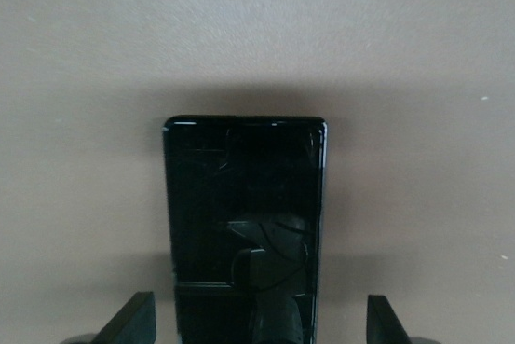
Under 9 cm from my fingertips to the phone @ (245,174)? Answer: yes
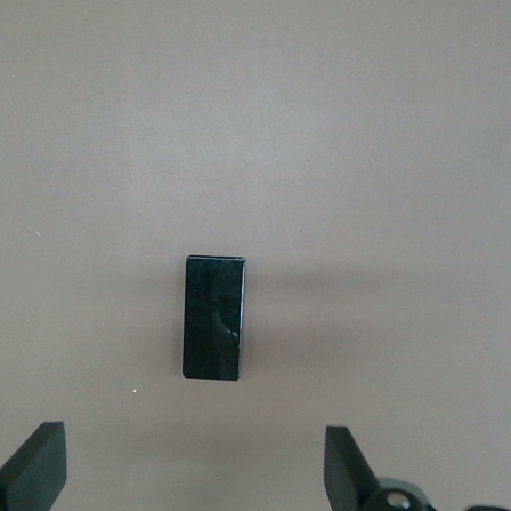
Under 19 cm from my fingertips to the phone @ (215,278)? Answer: no
